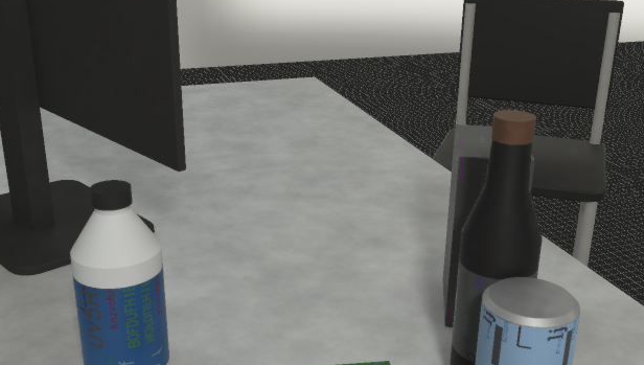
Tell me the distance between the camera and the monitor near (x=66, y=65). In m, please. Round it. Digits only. 0.79
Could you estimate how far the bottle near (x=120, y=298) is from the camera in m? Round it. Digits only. 0.59
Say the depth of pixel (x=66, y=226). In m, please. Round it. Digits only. 0.91
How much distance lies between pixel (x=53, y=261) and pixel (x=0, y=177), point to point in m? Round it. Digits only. 0.31
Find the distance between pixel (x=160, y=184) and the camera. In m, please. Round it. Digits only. 1.06
